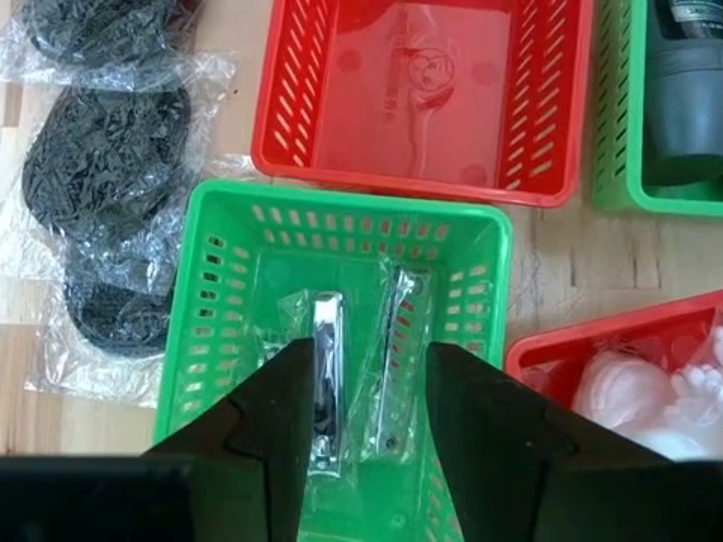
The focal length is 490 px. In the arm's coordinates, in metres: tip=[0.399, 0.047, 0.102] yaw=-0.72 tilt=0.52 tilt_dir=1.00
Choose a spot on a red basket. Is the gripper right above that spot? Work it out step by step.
Red basket: pixel (422, 100)
Going straight down, the gripper lands at: (368, 352)
Error right in the image ≈ 0.027 m
Error up in the image ≈ 0.117 m
Image right, in the arm's axes = (cos(yaw), sin(yaw)) = (cos(-0.72), sin(-0.72)) = (0.752, -0.659)
Image up, in the arm's axes = (-sin(yaw), cos(yaw)) = (0.659, 0.752)
Move = error right · image right + error up · image up = 0.027 · (0.752, -0.659) + 0.117 · (0.659, 0.752) = (0.097, 0.070) m
Goal = tip + move = (0.399, 0.047) + (0.097, 0.070) = (0.496, 0.117) m
Length of the move = √(0.097² + 0.070²) = 0.120 m
Lined up (within 0.02 m)? 0.120 ≥ 0.02, so no
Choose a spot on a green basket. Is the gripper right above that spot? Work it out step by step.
Green basket: pixel (279, 241)
Going straight down, the gripper lands at: (368, 352)
Error right in the image ≈ -0.038 m
Error up in the image ≈ 0.048 m
Image right, in the arm's axes = (cos(yaw), sin(yaw)) = (cos(-0.72), sin(-0.72)) = (0.752, -0.659)
Image up, in the arm's axes = (-sin(yaw), cos(yaw)) = (0.659, 0.752)
Move = error right · image right + error up · image up = -0.038 · (0.752, -0.659) + 0.048 · (0.659, 0.752) = (0.003, 0.061) m
Goal = tip + move = (0.399, 0.047) + (0.003, 0.061) = (0.402, 0.108) m
Length of the move = √(0.003² + 0.061²) = 0.061 m
Lined up (within 0.02 m)? 0.061 ≥ 0.02, so no
